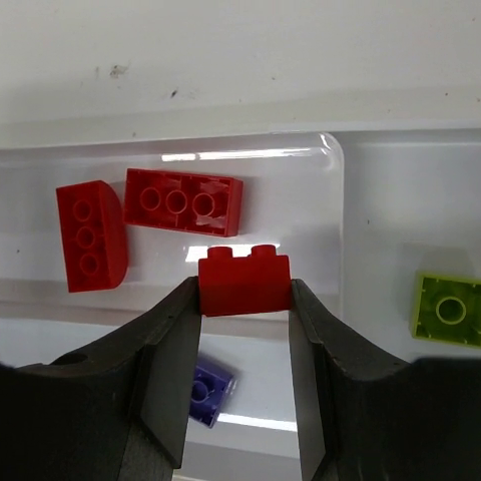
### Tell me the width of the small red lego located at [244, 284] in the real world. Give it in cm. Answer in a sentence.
The width across the small red lego located at [244, 284] works out to 2.0 centimetres.

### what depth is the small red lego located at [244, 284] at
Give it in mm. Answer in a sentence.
The small red lego located at [244, 284] lies at roughly 139 millimetres from the camera.

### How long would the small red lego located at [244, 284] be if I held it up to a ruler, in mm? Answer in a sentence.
Tip to tip, the small red lego located at [244, 284] measures about 32 millimetres.

